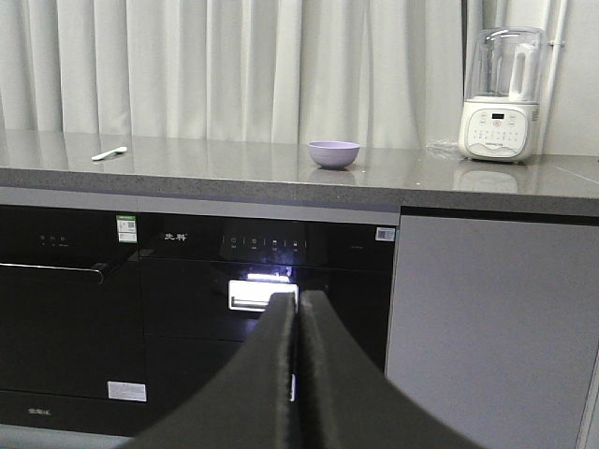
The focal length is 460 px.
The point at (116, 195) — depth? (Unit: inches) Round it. About 41 inches.
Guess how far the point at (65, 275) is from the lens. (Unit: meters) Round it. About 1.09 meters.
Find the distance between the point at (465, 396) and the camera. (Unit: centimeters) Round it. About 112 centimeters.
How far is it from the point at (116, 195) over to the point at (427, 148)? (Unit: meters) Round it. About 1.00 meters.
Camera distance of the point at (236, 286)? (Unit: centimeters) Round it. About 110 centimeters.
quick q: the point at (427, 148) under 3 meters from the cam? Yes.
